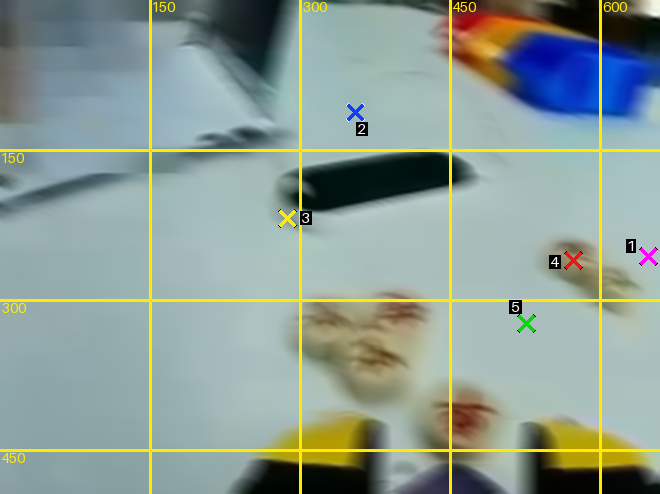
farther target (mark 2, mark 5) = mark 2
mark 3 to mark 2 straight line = 18.5 centimeters
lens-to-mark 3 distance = 24.8 centimeters
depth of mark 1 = 21.6 centimeters
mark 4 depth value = 20.1 centimeters
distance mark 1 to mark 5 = 11.4 centimeters
